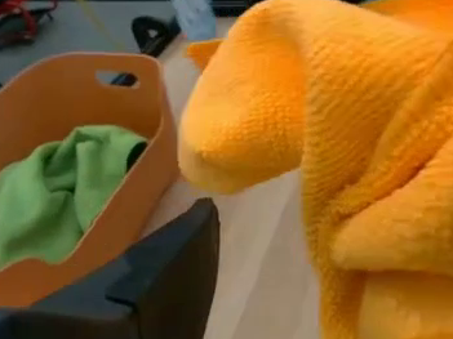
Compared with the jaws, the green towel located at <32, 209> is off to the left.
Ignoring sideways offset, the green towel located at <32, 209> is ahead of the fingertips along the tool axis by 22.4 cm.
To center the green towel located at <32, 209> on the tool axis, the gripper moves 22.0 cm to the left and 11.6 cm down.
